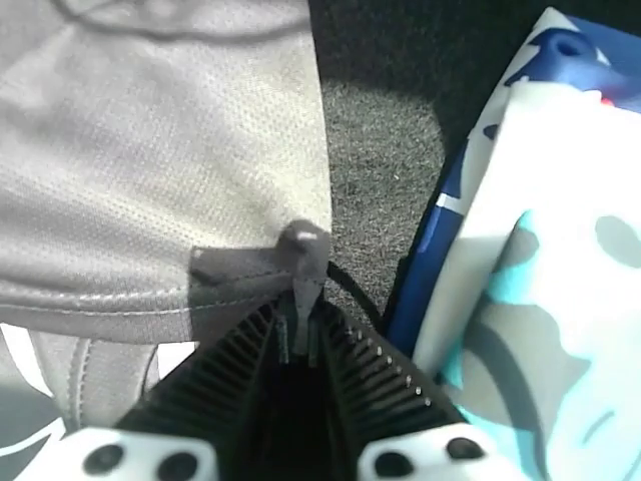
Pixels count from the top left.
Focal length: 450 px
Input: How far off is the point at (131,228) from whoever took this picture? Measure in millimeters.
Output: 132 mm
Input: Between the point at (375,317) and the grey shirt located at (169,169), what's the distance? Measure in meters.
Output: 0.080 m
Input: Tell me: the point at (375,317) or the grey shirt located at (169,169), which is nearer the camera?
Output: the grey shirt located at (169,169)
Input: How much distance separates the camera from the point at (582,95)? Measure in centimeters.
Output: 10.3 cm
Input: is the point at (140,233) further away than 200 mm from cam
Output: nope
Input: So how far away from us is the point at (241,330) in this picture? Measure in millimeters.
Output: 116 mm
